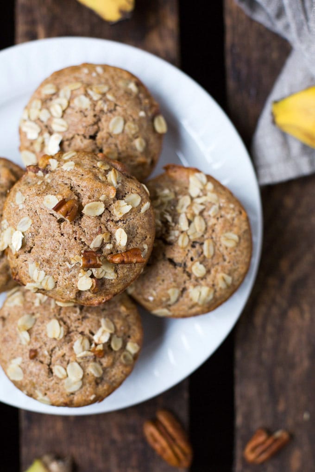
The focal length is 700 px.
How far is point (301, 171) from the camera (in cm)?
37.3
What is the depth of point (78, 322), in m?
0.32
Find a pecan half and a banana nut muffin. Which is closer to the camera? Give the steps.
Pecan half: at (169, 439), depth ≈ 37.2 cm
Banana nut muffin: at (193, 245), depth ≈ 32.6 cm
Comparison: 32.6 < 37.2
Answer: banana nut muffin
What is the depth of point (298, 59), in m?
0.37
